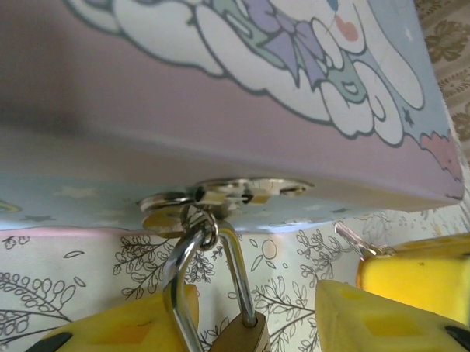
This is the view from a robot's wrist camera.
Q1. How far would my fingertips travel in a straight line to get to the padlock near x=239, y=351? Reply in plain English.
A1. The distance separating the padlock near x=239, y=351 from the fingertips is 0.017 meters.

